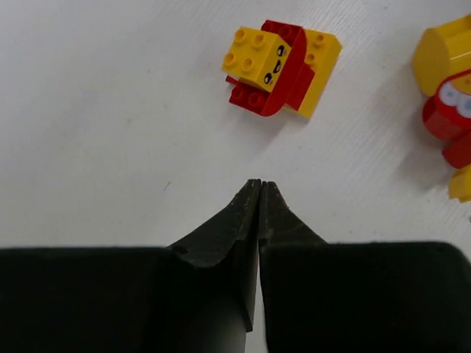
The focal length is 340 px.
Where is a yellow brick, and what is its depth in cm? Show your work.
Pixel: (255, 59)
Opposite edges: (231, 45), (282, 68)
Size in the image = √((282 − 231)² + (68 − 45)²) = 56 px
Actual size ≈ 3.6 cm
Depth = focal length × actual size / size in the image = 340 × 3.6 / 56 = 21.9 cm
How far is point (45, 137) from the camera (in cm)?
29.2
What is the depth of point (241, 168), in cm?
28.3
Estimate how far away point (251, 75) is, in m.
0.204
